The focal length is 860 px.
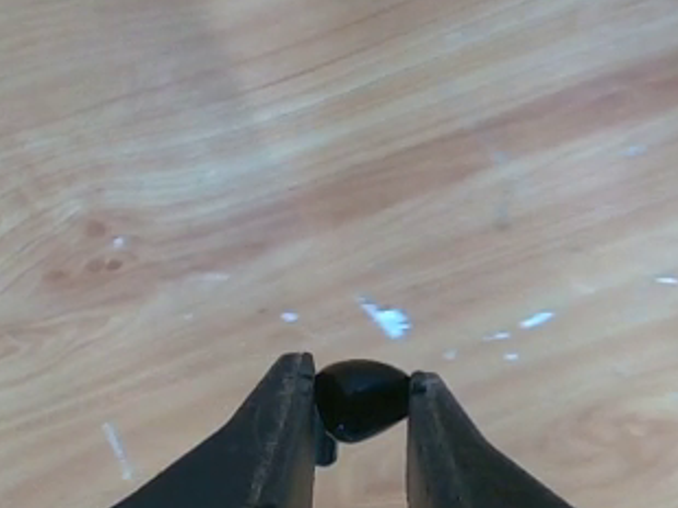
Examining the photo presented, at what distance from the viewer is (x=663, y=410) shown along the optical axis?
0.254 metres

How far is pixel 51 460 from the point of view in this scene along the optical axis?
0.264 m

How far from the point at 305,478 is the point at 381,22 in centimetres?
13.4

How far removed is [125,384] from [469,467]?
17.7 centimetres

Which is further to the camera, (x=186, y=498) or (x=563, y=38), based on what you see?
(x=563, y=38)

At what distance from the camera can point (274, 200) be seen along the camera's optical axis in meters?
0.231

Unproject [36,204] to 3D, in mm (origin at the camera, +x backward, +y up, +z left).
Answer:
(-233, 13, 82)

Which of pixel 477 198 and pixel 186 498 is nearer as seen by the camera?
pixel 186 498

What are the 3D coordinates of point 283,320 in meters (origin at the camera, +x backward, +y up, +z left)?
(-0.245, -0.019, 0.016)

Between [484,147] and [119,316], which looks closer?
[484,147]

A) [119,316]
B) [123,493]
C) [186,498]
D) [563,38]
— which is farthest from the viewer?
[123,493]

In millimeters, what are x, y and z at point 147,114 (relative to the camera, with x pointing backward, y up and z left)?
(-223, 36, 49)

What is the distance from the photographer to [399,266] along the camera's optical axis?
238 millimetres

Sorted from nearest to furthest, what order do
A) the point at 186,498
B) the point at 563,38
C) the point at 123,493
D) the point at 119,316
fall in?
the point at 186,498 < the point at 563,38 < the point at 119,316 < the point at 123,493

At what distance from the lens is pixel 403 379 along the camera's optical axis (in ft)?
0.485

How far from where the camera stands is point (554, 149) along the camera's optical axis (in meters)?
0.225

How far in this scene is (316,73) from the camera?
0.219 metres

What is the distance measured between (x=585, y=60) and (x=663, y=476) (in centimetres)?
13.4

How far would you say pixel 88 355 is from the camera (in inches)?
9.85

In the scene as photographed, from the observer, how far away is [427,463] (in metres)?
0.099

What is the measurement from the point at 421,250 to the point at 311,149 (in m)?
0.041

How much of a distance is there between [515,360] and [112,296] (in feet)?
0.384

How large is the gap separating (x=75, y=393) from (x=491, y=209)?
0.436 ft
